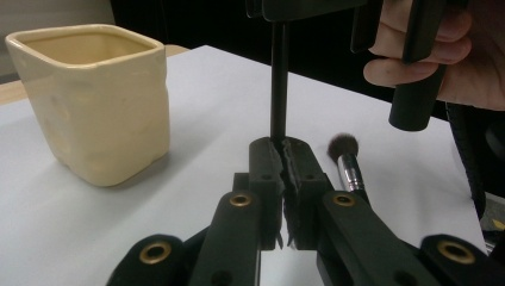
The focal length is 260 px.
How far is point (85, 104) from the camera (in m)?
0.166
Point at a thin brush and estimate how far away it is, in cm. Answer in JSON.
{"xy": [342, 147], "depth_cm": 28.6}
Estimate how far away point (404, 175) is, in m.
0.294
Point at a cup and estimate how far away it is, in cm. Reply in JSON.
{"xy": [92, 67], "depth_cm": 15.7}
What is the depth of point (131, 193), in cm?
21.9
